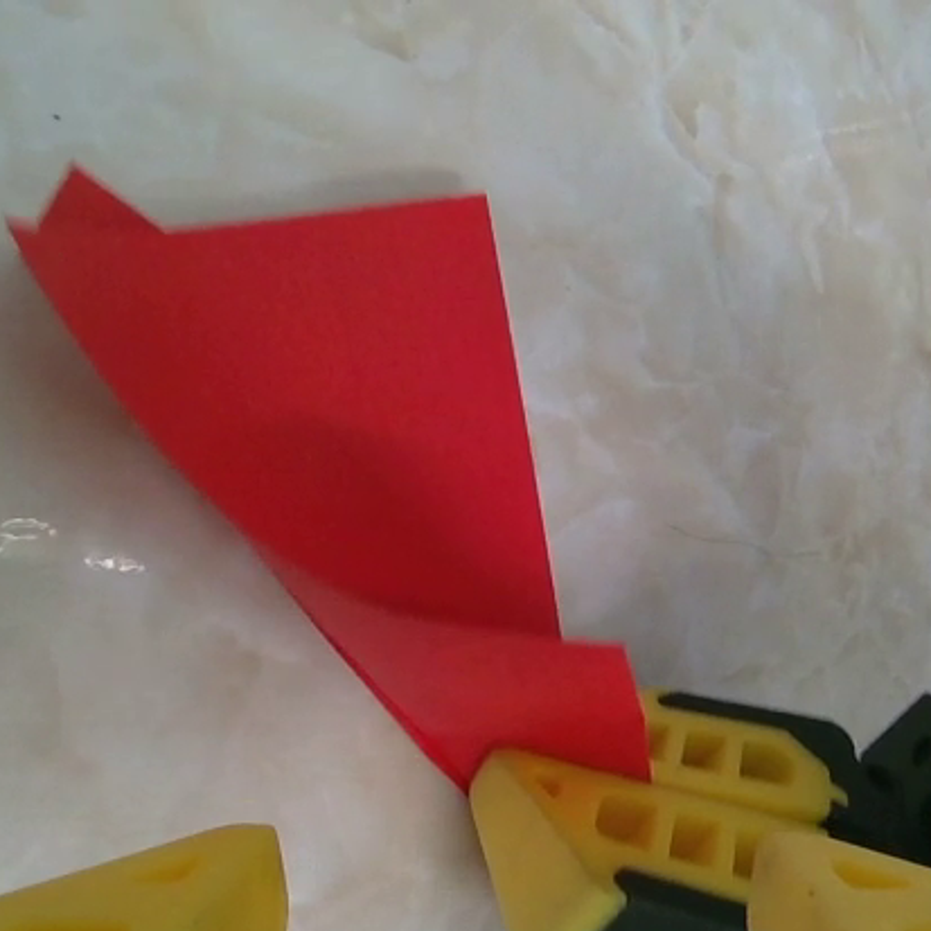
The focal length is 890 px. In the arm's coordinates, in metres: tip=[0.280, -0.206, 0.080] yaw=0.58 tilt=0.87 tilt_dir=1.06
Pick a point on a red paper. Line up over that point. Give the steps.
Red paper: pixel (318, 366)
Spot straight below the gripper: (214, 736)
Error right in the picture ≈ 0.014 m
Error up in the picture ≈ 0.058 m
Picture right, in the arm's axes = (cos(yaw), sin(yaw)) = (cos(0.58), sin(0.58)) = (0.836, 0.548)
Picture up, in the arm's axes = (-sin(yaw), cos(yaw)) = (-0.548, 0.836)
Move = error right * picture right + error up * picture up = 0.014 * (0.836, 0.548) + 0.058 * (-0.548, 0.836) = (-0.020, 0.056) m
Goal = tip + move = (0.280, -0.206) + (-0.020, 0.056) = (0.260, -0.150) m
Length of the move = sqrt((-0.020)^2 + 0.056^2) = 0.059 m
Already lined up (within 0.02 m)? 0.059 >= 0.02, so no
